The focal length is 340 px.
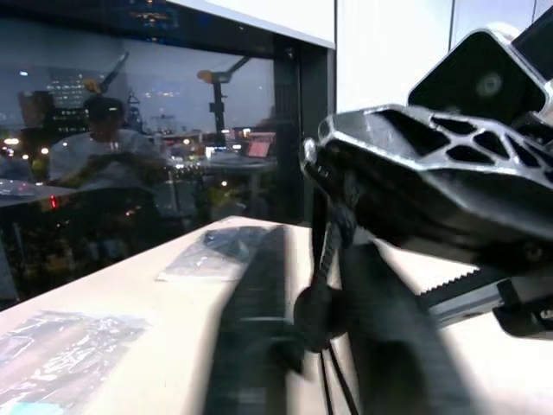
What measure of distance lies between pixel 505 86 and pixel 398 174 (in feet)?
0.267

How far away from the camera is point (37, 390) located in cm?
32.5

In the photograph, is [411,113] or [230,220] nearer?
[411,113]

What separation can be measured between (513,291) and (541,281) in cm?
1.1

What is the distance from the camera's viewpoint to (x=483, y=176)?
0.219 ft

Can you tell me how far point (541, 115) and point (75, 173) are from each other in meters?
1.093

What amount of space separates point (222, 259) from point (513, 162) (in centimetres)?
57.0

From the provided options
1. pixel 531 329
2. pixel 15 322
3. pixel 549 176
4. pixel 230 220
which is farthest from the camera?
pixel 230 220

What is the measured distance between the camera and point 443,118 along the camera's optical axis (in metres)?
0.080

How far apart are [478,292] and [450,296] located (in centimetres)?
1.0

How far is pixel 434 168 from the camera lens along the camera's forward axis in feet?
0.221

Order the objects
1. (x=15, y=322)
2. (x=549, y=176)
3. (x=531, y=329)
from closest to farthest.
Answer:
1. (x=549, y=176)
2. (x=531, y=329)
3. (x=15, y=322)

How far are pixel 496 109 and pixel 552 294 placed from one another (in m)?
0.065

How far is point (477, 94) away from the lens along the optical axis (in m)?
0.124

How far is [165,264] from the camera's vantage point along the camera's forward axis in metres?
0.609

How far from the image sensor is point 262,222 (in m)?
0.820

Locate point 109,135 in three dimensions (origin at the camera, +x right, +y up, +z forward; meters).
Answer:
(-0.497, 0.221, 1.023)

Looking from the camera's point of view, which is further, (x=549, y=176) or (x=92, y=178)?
(x=92, y=178)

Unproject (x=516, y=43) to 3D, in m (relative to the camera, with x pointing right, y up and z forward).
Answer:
(0.082, 0.056, 0.115)

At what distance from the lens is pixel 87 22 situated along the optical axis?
2.946ft

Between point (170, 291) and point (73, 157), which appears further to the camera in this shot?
point (73, 157)

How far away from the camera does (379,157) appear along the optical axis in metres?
0.069

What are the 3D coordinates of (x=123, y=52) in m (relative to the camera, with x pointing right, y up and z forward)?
(-0.444, 0.458, 0.992)
